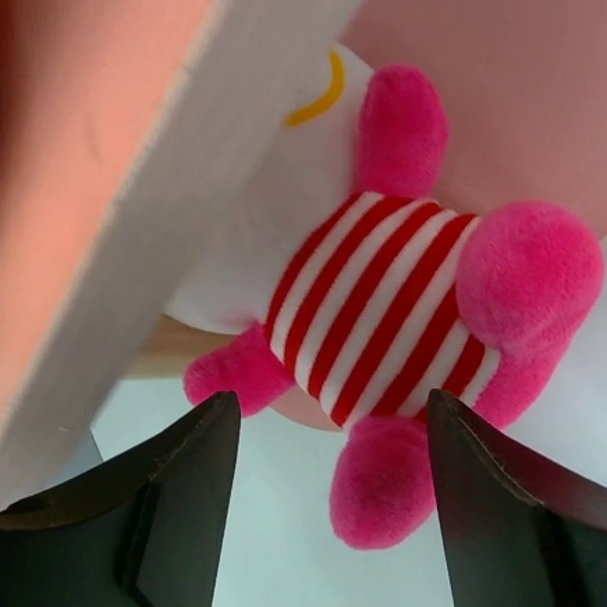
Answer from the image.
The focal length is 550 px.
Operator: Is the pink-striped toy at (384, 305) right of the gripper or left of it?
Robot: right
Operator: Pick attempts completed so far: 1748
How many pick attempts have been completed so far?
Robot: So far, 1748 pick attempts have been completed.
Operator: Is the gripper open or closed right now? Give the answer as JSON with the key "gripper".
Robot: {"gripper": "open"}
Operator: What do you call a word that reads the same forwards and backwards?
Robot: A palindrome
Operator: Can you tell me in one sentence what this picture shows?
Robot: A bright pink plush toy with a red and white body lies near a white object with a yellow mark, seen from above two dark gripper fingers, with a blurry pale edge crossing the left side.
Operator: How far do I shift left or right to line up with the point at (141, 237) (centimetres)? A rough figure will do.
Robot: 2 to the left
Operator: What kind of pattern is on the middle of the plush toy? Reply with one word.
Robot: Striped
